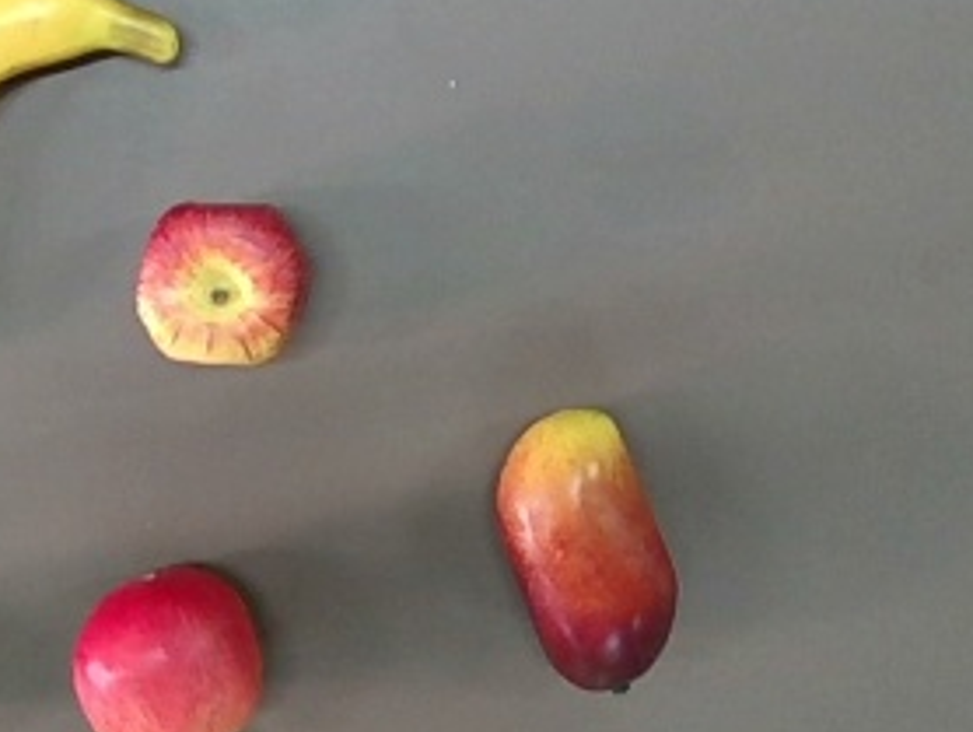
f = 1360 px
Turn this picture through a full turn: is the apple then on the right or left of it? Left.
Which way must the camera pan, left or right, for the apple to leave the frame without ever passing the middle? Right.
